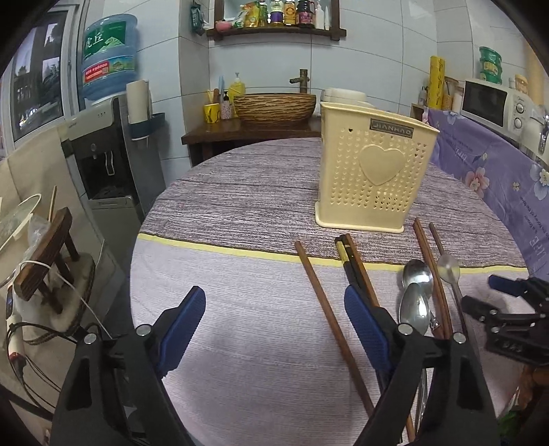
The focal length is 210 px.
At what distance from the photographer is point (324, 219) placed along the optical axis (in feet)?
0.90

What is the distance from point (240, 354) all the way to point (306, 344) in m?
0.06

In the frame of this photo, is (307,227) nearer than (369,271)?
No

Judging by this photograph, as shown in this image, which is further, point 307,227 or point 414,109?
point 414,109

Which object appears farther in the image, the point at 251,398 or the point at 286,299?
the point at 286,299

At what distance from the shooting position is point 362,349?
0.482ft

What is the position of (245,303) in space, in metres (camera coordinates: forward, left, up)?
(0.188, 0.028, -0.068)

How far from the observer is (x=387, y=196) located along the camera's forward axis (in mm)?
233

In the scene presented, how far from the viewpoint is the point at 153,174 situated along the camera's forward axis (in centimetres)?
85.0

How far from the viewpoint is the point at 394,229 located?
26.3cm

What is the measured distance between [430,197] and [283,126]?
0.64 m

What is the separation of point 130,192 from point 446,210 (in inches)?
40.19

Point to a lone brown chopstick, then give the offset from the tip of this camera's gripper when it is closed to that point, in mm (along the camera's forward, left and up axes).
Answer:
[329,319], offset (40, -48, -44)

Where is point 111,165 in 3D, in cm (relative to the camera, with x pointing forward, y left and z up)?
(62.8, 66.2, 26.2)

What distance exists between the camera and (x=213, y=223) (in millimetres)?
283

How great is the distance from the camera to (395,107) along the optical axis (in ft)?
3.35

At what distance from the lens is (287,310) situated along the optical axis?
7.17 inches

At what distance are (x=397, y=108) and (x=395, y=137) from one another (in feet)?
4.17
